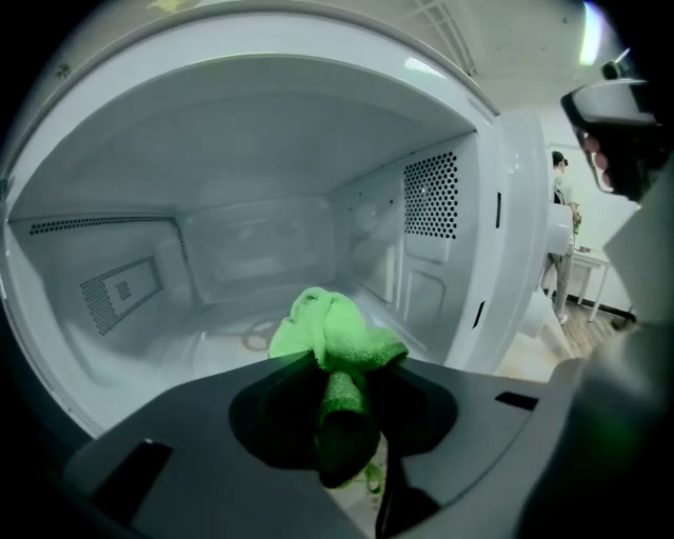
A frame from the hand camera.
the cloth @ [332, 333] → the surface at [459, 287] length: 9 centimeters
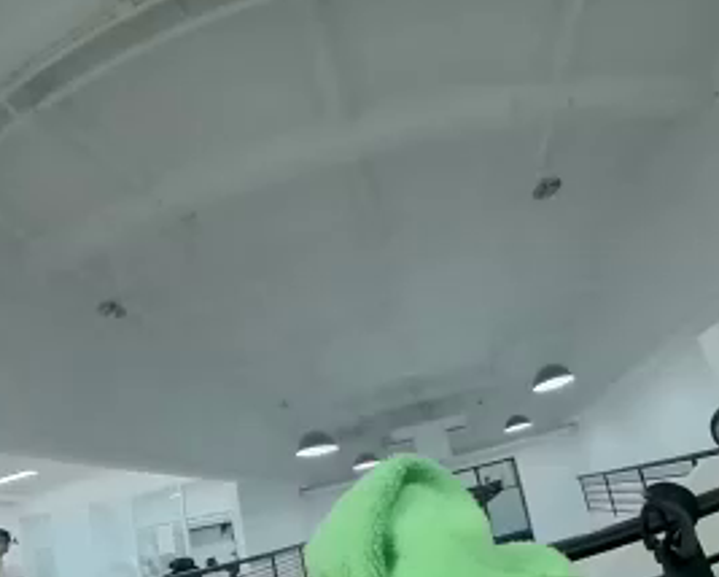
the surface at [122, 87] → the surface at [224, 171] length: 88 centimeters
